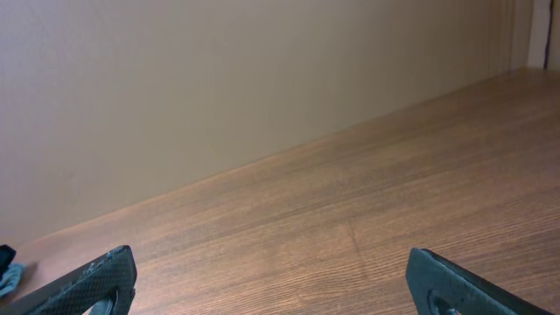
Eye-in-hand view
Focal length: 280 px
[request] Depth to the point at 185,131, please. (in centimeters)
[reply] 58.1
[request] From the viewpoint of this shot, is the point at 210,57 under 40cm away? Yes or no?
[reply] No.
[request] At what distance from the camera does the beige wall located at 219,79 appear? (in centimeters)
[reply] 53.6
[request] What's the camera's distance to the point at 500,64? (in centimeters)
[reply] 55.7
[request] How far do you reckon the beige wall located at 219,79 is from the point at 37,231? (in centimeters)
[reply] 58.6
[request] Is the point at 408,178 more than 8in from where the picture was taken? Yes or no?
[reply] Yes.
